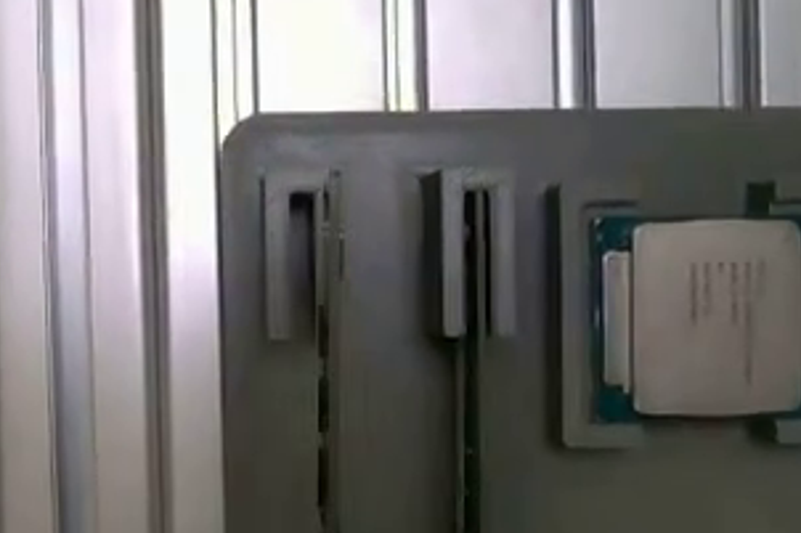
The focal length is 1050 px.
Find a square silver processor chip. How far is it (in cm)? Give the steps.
Location: (717, 282)
Endpoints: (717, 221), (717, 414)
Span in pixels = 414 - 221 = 193 px
True span ≈ 4.2 cm
Depth = focal length * true span / span in pixels = 1050 * 4.2 / 193 = 22.8 cm
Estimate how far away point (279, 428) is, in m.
0.239
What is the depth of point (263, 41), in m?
0.241
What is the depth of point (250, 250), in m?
0.238
